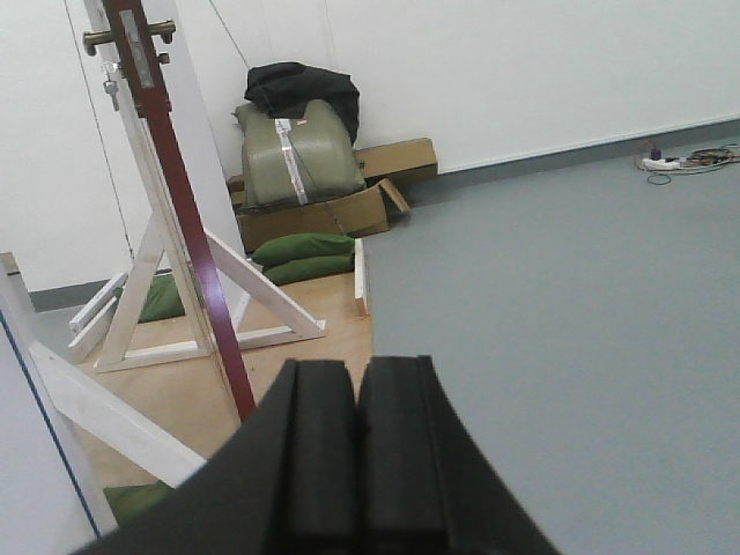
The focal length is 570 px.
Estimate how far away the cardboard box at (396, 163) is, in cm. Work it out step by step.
True size ≈ 23.8 cm
Edges: (393, 143), (401, 185)
Apparent size = √((401 - 393)² + (185 - 143)²) = 43 px
Depth = focal length × true size / apparent size = 570 × 23.8 / 43 = 315.5 cm
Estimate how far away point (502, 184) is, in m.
3.392
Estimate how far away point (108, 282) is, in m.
2.822
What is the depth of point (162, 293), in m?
2.612
